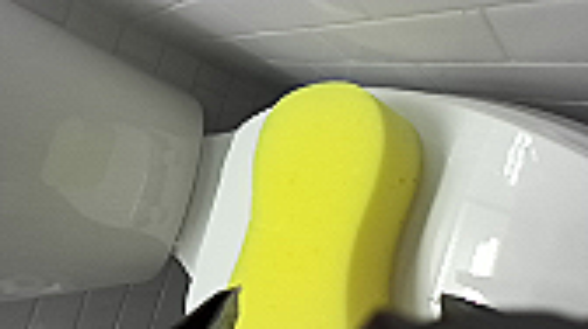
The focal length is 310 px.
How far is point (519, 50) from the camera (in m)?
0.225
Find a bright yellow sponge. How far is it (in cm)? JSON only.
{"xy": [337, 155], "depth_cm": 20.1}
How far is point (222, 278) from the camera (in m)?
0.404
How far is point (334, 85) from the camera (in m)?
0.215
